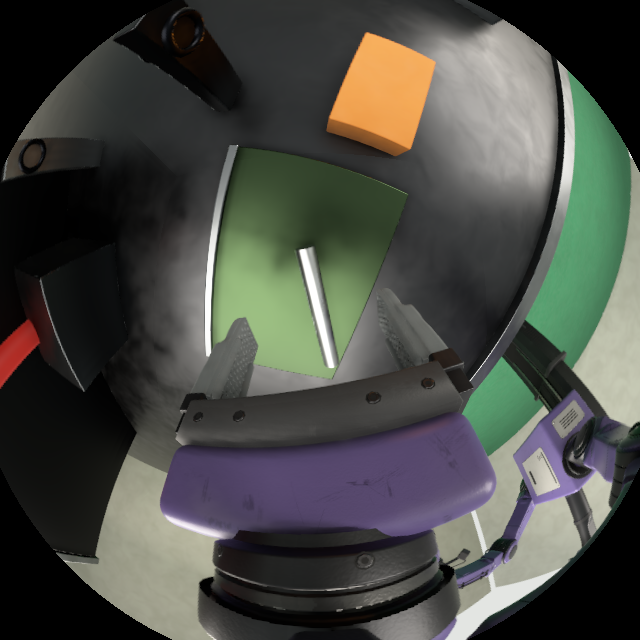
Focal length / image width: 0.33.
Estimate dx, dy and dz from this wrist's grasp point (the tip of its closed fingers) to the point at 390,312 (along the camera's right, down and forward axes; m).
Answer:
(0.045, -0.004, -0.038)

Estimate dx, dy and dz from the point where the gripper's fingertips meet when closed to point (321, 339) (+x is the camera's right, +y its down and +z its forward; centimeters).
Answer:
(0.7, 2.2, 8.7)

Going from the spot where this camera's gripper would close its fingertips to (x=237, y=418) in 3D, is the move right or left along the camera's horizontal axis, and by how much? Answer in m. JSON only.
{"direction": "left", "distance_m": 0.022}

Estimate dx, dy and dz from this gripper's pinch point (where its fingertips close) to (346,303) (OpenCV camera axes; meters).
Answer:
(0.035, -0.018, 0.086)

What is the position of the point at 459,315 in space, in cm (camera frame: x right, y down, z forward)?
(21.6, -0.7, 28.0)

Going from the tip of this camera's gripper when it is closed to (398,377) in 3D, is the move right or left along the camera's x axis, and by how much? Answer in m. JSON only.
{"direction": "right", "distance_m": 0.030}

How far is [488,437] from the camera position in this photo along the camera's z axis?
267.4cm

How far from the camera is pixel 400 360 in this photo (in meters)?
0.11

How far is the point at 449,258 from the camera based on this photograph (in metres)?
0.23

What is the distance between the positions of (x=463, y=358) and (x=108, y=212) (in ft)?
2.10

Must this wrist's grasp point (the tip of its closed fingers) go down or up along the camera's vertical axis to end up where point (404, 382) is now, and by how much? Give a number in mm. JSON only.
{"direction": "down", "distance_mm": 20}

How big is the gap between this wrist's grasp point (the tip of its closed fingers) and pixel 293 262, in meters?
0.09

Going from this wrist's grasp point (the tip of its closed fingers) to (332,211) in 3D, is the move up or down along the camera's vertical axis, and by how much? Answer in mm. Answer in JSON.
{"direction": "up", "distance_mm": 105}

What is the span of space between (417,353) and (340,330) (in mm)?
175

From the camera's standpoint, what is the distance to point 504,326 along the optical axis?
281 mm

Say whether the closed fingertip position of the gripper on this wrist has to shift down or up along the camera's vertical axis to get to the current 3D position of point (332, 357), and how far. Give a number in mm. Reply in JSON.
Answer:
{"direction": "down", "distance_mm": 46}

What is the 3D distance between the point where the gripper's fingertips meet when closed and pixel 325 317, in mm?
73

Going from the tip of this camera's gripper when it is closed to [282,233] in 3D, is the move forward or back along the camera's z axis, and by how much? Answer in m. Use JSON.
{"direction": "forward", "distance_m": 0.043}

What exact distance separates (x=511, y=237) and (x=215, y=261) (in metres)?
0.41

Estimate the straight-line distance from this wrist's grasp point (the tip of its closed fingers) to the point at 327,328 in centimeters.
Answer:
8.1
